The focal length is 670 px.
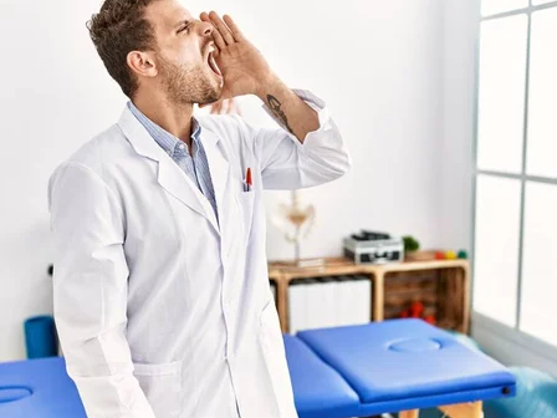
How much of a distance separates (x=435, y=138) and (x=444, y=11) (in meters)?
0.71

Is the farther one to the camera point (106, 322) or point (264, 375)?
point (264, 375)

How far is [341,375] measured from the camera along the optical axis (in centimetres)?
216

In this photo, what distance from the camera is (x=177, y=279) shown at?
4.61 feet

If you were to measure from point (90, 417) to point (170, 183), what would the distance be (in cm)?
50

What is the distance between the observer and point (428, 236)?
12.9 feet

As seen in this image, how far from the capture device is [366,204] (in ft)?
12.4

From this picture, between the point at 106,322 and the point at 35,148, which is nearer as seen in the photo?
the point at 106,322

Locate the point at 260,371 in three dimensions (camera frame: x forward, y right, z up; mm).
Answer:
(1532, -41, -371)

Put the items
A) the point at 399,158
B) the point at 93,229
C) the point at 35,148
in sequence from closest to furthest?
the point at 93,229
the point at 35,148
the point at 399,158

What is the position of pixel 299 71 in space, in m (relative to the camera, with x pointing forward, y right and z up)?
(3.57, 0.11, 0.73)

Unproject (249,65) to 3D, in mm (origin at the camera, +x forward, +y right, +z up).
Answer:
(1698, -74, 364)

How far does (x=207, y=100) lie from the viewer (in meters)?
1.51

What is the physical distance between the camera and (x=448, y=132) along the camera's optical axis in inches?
151

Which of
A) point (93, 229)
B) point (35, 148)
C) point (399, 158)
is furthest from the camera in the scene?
point (399, 158)

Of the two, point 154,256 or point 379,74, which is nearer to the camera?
point 154,256

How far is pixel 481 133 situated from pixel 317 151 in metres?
2.14

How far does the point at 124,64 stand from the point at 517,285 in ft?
8.08

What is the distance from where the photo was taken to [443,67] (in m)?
3.81

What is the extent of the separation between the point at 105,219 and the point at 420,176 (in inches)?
110

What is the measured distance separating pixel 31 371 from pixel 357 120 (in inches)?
87.4

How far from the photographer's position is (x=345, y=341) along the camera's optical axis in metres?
2.40

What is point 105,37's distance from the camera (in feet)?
4.80
